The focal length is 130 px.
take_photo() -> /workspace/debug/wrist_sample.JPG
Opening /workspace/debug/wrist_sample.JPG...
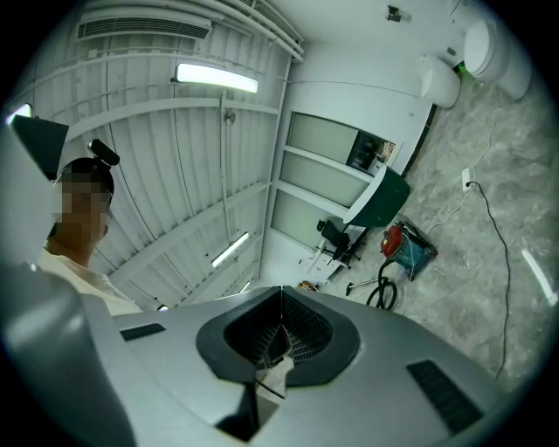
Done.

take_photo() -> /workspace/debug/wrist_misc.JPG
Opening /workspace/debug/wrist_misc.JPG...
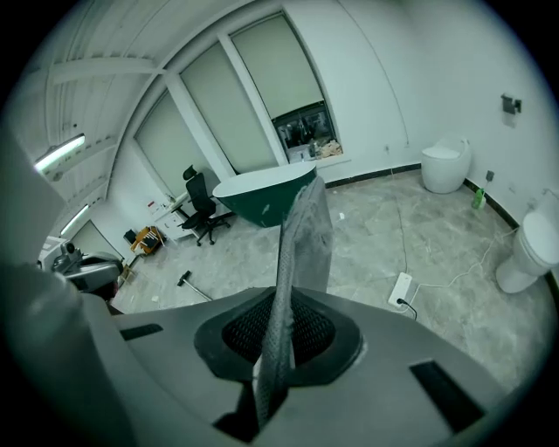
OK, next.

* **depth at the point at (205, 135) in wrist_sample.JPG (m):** 1.51
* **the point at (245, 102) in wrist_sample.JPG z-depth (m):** 1.53
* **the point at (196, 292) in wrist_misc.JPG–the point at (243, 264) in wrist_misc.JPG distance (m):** 0.68
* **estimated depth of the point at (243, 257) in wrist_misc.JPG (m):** 1.44
